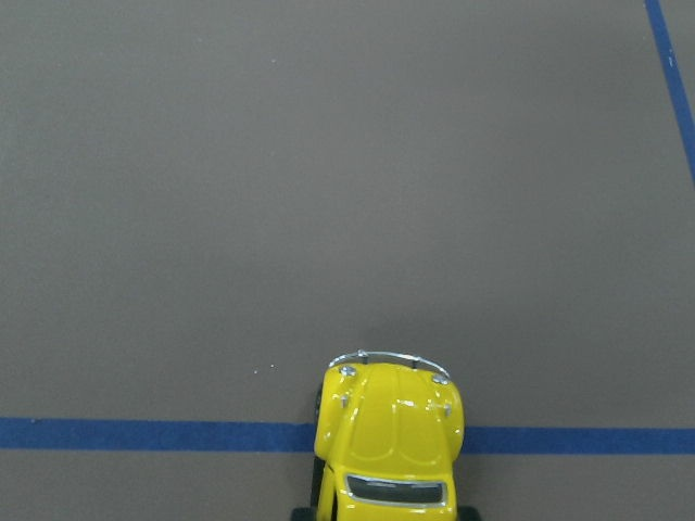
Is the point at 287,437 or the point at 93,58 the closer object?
the point at 287,437

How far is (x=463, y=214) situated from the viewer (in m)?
0.226

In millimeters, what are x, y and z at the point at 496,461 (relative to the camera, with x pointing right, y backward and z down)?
(57, -192, 76)

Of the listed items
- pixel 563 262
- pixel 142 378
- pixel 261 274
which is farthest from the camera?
pixel 563 262

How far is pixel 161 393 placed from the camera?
0.180 metres

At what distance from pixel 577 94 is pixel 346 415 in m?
0.212

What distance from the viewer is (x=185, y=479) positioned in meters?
0.172

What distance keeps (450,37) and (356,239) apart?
0.127m

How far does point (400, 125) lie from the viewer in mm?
237

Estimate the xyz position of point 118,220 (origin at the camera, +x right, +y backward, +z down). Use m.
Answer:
(-0.090, -0.198, -0.016)

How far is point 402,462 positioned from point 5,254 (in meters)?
0.161

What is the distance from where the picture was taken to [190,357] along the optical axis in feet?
0.608

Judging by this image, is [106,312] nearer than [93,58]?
Yes

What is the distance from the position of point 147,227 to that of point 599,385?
196 millimetres

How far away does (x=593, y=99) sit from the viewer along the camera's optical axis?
0.263 metres

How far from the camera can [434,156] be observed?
234mm

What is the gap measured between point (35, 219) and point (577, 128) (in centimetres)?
24.9

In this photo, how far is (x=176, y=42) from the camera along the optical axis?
0.757ft

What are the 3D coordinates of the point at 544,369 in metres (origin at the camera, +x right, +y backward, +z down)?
(0.081, -0.208, 0.044)

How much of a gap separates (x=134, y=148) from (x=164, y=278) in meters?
0.059

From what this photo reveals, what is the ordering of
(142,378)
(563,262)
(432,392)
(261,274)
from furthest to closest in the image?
(563,262), (261,274), (142,378), (432,392)

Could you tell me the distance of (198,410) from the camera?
0.590 ft
